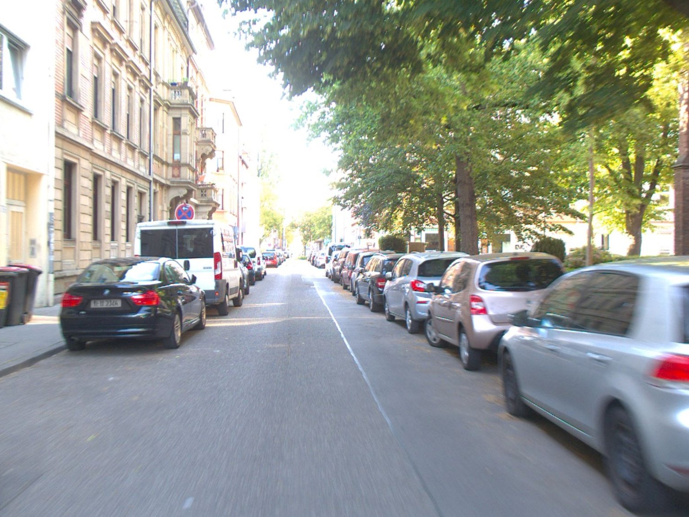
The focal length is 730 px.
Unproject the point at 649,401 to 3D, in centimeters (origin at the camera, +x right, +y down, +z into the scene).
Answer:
(178, 80, 435)

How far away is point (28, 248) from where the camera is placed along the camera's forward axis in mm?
17293

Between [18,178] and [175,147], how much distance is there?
18.4 m

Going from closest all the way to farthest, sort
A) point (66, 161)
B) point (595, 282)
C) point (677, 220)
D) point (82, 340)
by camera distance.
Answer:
1. point (595, 282)
2. point (82, 340)
3. point (66, 161)
4. point (677, 220)

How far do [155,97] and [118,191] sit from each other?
754cm

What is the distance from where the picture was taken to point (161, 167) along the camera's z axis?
33.3m

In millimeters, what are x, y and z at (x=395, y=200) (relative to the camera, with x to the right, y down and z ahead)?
(2853, -3092, 40944)

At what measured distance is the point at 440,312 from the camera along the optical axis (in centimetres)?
1192

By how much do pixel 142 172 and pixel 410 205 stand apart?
56.0ft

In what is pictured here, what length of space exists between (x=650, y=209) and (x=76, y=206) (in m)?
42.9

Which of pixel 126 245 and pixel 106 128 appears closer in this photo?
pixel 106 128

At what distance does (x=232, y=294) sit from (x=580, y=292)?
13.1 meters

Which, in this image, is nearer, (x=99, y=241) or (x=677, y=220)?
(x=99, y=241)

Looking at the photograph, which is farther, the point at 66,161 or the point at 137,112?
the point at 137,112

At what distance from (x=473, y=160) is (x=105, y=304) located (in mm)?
19988

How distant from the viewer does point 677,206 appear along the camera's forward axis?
33447mm

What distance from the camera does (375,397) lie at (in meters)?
7.66

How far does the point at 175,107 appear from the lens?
34546 mm

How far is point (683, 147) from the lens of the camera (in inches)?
1310

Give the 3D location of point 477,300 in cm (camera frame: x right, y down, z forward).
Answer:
(175, 53, 973)

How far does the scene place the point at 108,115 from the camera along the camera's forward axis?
23614mm

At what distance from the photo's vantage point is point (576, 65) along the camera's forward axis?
11.8 m

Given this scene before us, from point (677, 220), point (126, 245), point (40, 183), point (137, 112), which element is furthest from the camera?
point (677, 220)
